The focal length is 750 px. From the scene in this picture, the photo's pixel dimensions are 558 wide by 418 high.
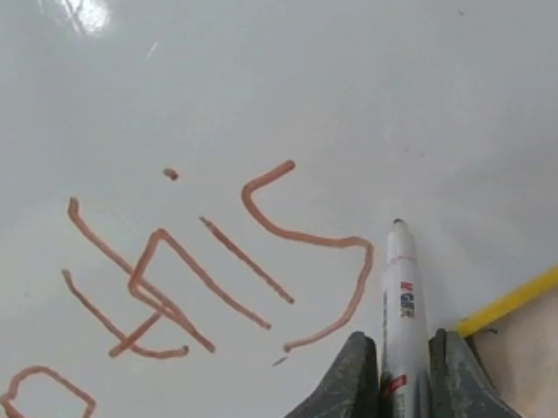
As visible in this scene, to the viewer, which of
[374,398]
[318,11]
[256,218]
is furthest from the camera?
[256,218]

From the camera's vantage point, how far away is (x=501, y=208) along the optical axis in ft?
0.755

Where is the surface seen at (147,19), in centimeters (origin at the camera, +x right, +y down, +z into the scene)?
(-3.5, -5.3, 22.2)

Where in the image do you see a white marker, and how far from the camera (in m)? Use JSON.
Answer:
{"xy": [399, 344], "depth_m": 0.137}

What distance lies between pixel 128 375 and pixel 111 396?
0.038ft

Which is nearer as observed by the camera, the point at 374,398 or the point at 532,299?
the point at 374,398

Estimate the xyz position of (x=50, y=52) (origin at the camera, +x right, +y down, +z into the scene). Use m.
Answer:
(-0.062, -0.044, 0.230)

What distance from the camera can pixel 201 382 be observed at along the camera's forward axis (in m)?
0.272

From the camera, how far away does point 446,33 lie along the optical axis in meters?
0.212

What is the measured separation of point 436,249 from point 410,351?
0.110 m

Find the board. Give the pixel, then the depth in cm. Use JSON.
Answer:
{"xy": [218, 52], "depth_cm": 22.3}

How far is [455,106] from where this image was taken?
0.219 metres

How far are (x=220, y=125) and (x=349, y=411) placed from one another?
144mm

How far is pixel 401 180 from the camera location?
0.231m

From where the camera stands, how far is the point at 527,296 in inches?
9.49

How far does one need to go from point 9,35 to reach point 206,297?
97 millimetres

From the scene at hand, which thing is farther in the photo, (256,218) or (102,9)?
(256,218)

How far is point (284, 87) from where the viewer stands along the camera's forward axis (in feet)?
0.737

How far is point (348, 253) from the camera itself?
0.244 meters
